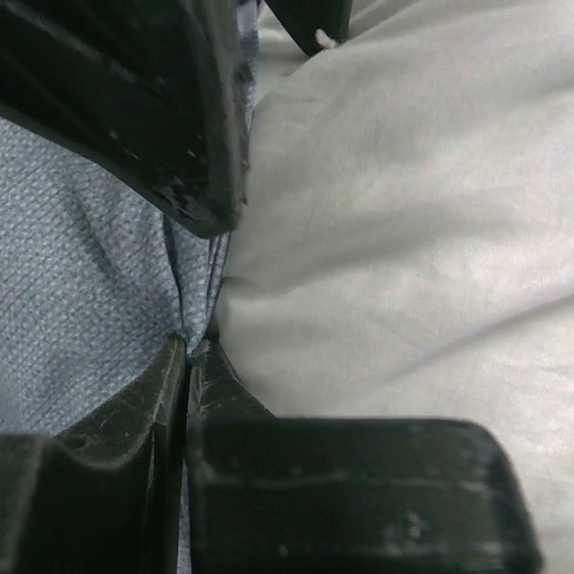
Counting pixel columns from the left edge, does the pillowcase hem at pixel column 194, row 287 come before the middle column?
Yes

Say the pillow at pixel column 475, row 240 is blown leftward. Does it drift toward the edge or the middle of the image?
The middle

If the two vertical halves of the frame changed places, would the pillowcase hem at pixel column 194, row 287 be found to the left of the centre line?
No

